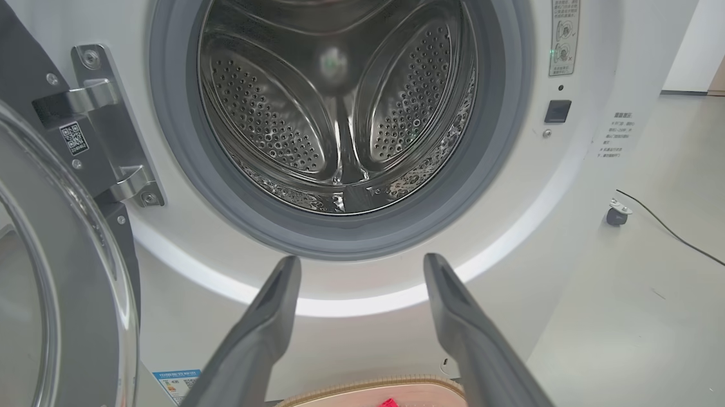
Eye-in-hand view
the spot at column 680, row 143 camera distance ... 149.7cm
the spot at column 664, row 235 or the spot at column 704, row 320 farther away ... the spot at column 664, row 235
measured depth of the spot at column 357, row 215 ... 37.7cm
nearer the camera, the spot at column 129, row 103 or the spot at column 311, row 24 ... the spot at column 129, row 103
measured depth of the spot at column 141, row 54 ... 22.1cm
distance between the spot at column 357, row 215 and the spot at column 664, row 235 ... 101.5cm
